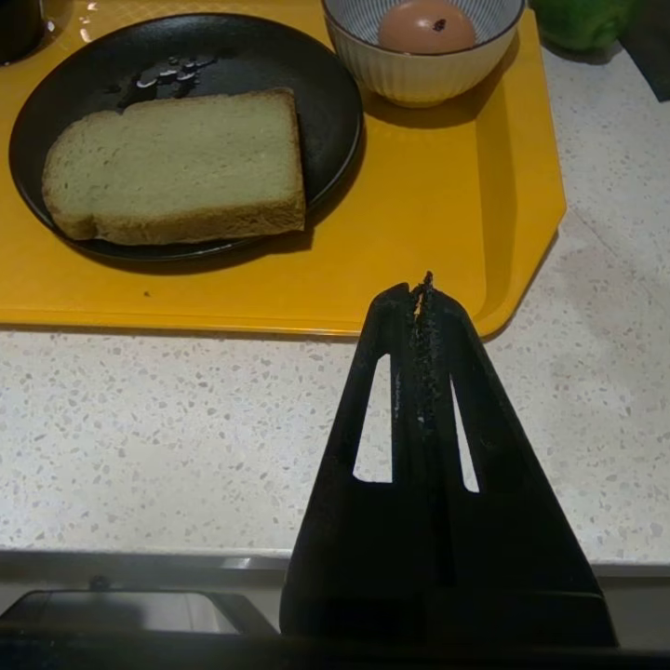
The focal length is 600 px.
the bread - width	135mm
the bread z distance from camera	313mm
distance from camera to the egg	348mm
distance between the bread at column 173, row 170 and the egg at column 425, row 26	170mm
